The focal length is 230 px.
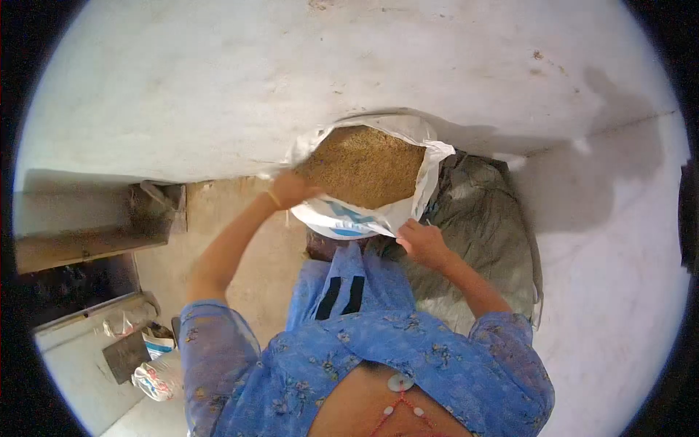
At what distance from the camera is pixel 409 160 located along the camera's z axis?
568 mm

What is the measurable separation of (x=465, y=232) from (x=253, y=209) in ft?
2.987

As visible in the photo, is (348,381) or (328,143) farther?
(328,143)

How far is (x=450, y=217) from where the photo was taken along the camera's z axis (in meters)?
1.002

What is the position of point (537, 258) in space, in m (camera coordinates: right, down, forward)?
(0.841, 0.194, 0.771)

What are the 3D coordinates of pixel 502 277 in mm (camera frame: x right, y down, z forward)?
(637, 263, 799)

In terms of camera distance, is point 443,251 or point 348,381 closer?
point 348,381

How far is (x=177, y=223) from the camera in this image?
5.036ft

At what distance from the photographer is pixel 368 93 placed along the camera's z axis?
1.562 feet

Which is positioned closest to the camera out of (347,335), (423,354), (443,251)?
(423,354)

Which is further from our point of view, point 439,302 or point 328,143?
point 439,302

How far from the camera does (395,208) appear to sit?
1.780 feet

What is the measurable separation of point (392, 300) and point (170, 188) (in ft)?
6.437

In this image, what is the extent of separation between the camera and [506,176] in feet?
3.157

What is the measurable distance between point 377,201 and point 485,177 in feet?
2.418

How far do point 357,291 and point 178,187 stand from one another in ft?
5.916

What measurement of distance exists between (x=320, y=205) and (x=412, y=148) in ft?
0.960

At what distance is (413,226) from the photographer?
1.402ft

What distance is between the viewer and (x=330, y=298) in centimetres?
53.9

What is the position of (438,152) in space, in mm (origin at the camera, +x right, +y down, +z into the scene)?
(204, -158, 507)

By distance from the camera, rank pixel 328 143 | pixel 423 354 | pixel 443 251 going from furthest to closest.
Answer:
pixel 328 143, pixel 443 251, pixel 423 354

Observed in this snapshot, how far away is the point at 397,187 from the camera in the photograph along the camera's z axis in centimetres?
57.3

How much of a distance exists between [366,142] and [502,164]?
858mm
